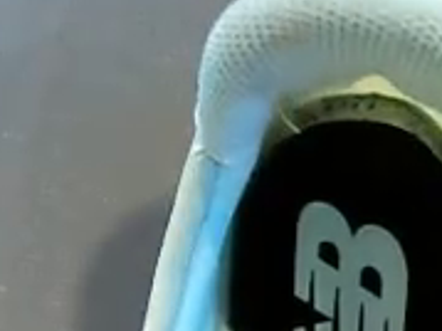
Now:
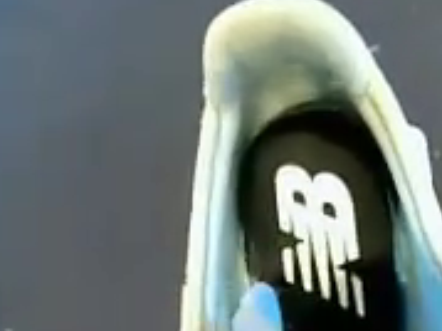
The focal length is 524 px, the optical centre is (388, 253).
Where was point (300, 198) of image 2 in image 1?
[329, 254]
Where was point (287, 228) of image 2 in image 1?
[305, 294]
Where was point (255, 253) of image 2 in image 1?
[249, 322]
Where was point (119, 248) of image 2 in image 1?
[73, 228]
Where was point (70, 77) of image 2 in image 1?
out of view
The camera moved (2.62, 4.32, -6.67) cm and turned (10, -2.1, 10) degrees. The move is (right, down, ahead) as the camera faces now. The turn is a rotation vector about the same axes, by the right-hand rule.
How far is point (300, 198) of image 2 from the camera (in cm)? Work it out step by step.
In image 1: (329, 254)
Lens distortion: small
Without the rotation = (329, 254) rotated by (-10, 2.1, -10) degrees = (357, 355)
Shift in y = 355 − 198 = 157 px
Pixels from centre = 355 − 253 = 102 px
Depth = (focal length × move down − pixels from centre × move ahead) ÷ shift = (524 × 4.32 − 102 × (-6.67)) ÷ 157 = (2263.68 − (-680.34)) ÷ 157 = 2944.02 ÷ 157 = 18.8 cm
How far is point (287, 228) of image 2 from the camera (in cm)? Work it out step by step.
In image 1: (305, 294)
Lens distortion: small
Without the rotation = (305, 294) rotated by (-10, 2.1, -10) degrees = (339, 400)
Shift in y = 400 − 228 = 172 px
Pixels from centre = 400 − 253 = 147 px
Depth = (focal length × move down − pixels from centre × move ahead) ÷ shift = (524 × 4.32 − 147 × (-6.67)) ÷ 172 = (2263.68 − (-980.49)) ÷ 172 = 3244.17 ÷ 172 = 18.9 cm
